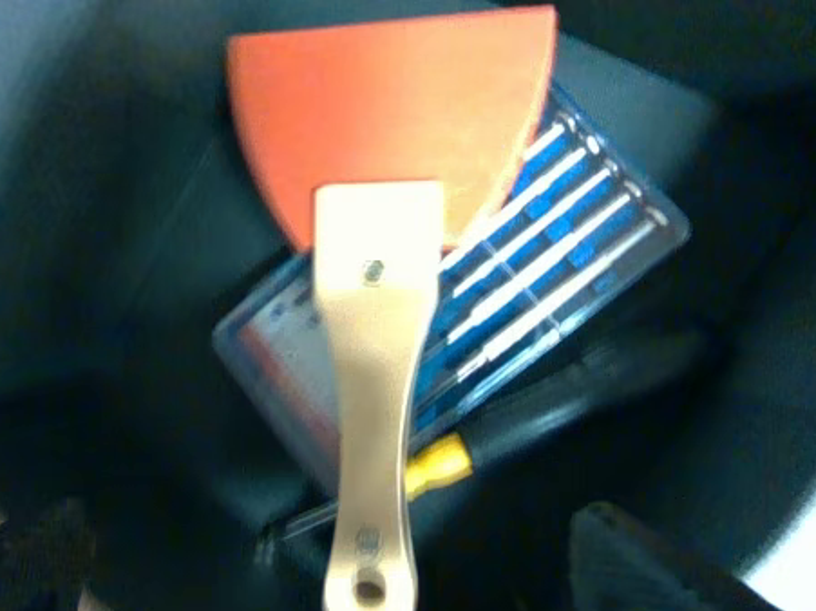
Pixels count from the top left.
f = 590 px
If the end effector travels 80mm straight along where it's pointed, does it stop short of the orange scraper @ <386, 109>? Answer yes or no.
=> yes
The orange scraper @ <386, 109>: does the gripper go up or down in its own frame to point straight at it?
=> Move the gripper up.
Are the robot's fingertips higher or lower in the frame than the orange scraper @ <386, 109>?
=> The robot's fingertips are lower in the frame.
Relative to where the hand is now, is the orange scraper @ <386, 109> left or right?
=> Confirmed: right.
